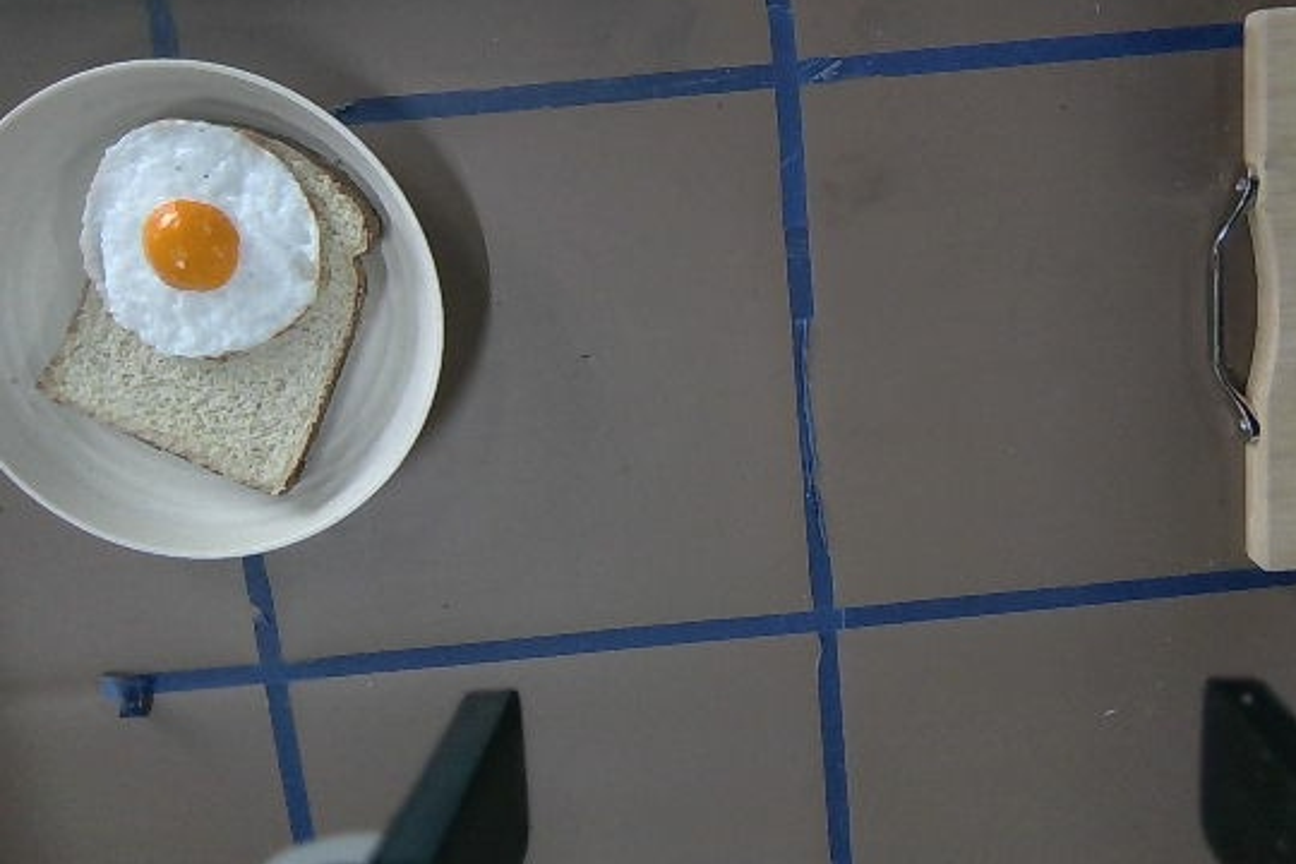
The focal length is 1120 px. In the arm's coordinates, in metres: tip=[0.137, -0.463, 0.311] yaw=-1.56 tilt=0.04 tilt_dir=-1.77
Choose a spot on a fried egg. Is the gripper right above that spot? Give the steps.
Fried egg: pixel (200, 236)
Spot straight below the gripper: (777, 357)
Error right in the picture ≈ -0.221 m
Error up in the picture ≈ 0.058 m
Picture right, in the arm's axes = (cos(yaw), sin(yaw)) = (cos(-1.56), sin(-1.56)) = (0.011, -1.000)
Picture up, in the arm's axes = (-sin(yaw), cos(yaw)) = (1.000, 0.011)
Move = error right × picture right + error up × picture up = -0.221 × (0.011, -1.000) + 0.058 × (1.000, 0.011) = (0.056, 0.222) m
Goal = tip + move = (0.137, -0.463) + (0.056, 0.222) = (0.193, -0.241) m
Distance to move = √(0.056² + 0.222²) = 0.229 m
Lined up (within 0.02 m)? 0.229 ≥ 0.02, so no
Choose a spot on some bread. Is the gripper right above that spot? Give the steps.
Bread: pixel (243, 414)
Spot straight below the gripper: (777, 357)
Error right in the picture ≈ -0.217 m
Error up in the picture ≈ -0.015 m
Picture right, in the arm's axes = (cos(yaw), sin(yaw)) = (cos(-1.56), sin(-1.56)) = (0.011, -1.000)
Picture up, in the arm's axes = (-sin(yaw), cos(yaw)) = (1.000, 0.011)
Move = error right × picture right + error up × picture up = -0.217 × (0.011, -1.000) + (-0.015) × (1.000, 0.011) = (-0.017, 0.217) m
Goal = tip + move = (0.137, -0.463) + (-0.017, 0.217) = (0.120, -0.246) m
Distance to move = √((-0.017)² + 0.217²) = 0.218 m
Lined up (within 0.02 m)? 0.218 ≥ 0.02, so no
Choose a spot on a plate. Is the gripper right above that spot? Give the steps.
Plate: pixel (121, 488)
Spot straight below the gripper: (777, 357)
Error right in the picture ≈ -0.274 m
Error up in the picture ≈ -0.046 m
Picture right, in the arm's axes = (cos(yaw), sin(yaw)) = (cos(-1.56), sin(-1.56)) = (0.011, -1.000)
Picture up, in the arm's axes = (-sin(yaw), cos(yaw)) = (1.000, 0.011)
Move = error right × picture right + error up × picture up = -0.274 × (0.011, -1.000) + (-0.046) × (1.000, 0.011) = (-0.049, 0.273) m
Goal = tip + move = (0.137, -0.463) + (-0.049, 0.273) = (0.088, -0.190) m
Distance to move = √((-0.049)² + 0.273²) = 0.277 m
Lined up (within 0.02 m)? 0.277 ≥ 0.02, so no
